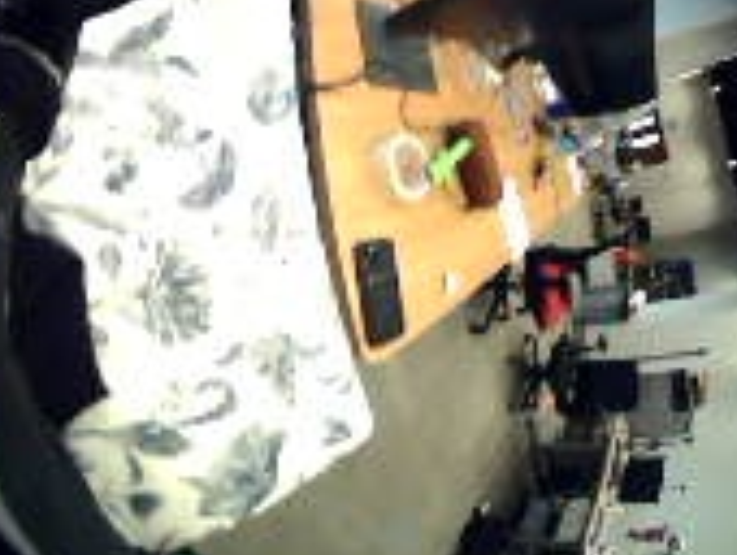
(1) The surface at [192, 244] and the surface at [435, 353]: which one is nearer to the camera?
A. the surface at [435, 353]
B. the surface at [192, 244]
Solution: B. the surface at [192, 244]
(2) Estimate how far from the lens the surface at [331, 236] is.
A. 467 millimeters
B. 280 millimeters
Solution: A. 467 millimeters
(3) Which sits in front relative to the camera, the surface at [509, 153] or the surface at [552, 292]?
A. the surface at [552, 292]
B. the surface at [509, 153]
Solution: B. the surface at [509, 153]
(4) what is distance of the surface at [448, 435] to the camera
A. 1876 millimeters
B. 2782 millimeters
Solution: A. 1876 millimeters
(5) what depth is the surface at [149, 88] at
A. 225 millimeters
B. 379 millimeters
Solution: A. 225 millimeters
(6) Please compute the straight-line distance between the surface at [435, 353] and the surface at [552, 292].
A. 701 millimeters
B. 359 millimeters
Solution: A. 701 millimeters
